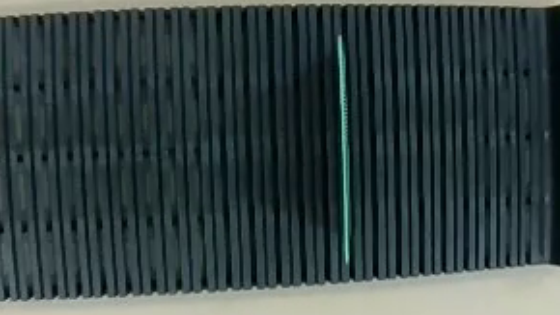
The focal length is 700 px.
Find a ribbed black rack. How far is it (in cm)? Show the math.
Position in the image: (116, 153)
Endpoints: (229, 8), (245, 288)
Size in pixels = sqrt((245 - 229)^2 + (288 - 8)^2) = 280 px
Physical size ≈ 17.5 cm
Distance from the camera = focal length * physical size / size in pixels = 700 * 17.5 / 280 = 43.8 cm
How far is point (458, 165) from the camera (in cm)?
45.1
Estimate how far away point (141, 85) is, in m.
0.418
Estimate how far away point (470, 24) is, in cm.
45.0
